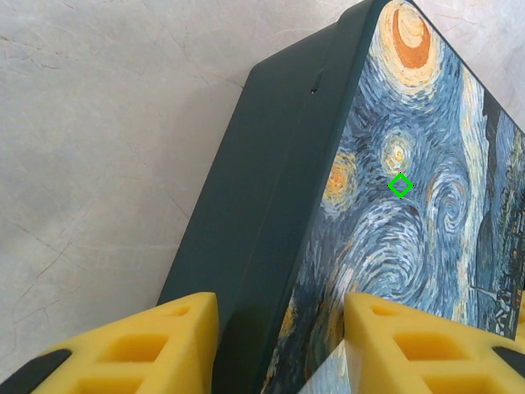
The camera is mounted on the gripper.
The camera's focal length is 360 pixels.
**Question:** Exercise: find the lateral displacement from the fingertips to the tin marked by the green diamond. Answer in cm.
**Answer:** 3.6 cm right

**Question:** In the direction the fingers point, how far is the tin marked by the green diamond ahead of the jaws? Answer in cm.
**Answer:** 2.6 cm

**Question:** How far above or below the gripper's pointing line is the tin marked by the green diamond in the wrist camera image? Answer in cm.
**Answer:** 2.3 cm up

